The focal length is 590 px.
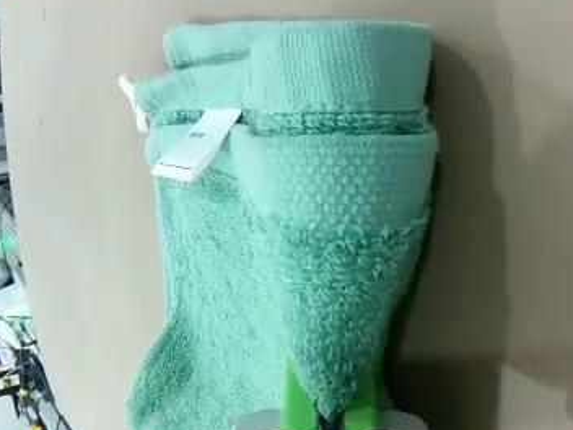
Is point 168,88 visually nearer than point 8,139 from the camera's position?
Yes

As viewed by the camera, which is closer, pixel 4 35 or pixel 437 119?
pixel 437 119

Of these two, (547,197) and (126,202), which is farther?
(126,202)

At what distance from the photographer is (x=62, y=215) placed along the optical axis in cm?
49.6

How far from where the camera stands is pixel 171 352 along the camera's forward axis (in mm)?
243

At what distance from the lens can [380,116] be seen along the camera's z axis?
11.9 centimetres

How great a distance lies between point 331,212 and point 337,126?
18mm

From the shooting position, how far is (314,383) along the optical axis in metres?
0.12

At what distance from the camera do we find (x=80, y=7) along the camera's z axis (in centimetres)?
37.2

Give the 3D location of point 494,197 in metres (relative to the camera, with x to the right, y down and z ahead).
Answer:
(0.050, -0.004, 0.138)

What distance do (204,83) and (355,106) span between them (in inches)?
3.57

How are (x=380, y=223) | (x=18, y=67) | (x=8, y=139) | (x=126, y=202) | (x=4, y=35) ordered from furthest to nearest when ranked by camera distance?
(x=8, y=139) > (x=4, y=35) > (x=18, y=67) > (x=126, y=202) > (x=380, y=223)

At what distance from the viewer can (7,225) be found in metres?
1.67

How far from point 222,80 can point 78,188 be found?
284 millimetres

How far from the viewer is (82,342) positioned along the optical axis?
533 mm

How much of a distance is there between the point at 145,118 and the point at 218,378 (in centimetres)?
11.1

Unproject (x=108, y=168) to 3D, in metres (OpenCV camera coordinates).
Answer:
(-0.114, -0.029, 0.366)

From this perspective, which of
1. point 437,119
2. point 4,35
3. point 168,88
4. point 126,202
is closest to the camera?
point 437,119

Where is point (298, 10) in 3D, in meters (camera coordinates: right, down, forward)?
(0.003, -0.066, 0.185)

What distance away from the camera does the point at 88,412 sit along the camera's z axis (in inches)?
23.00

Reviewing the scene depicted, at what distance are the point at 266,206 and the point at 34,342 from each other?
1588 millimetres

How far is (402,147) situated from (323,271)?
1.19 inches

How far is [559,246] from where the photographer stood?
0.12m
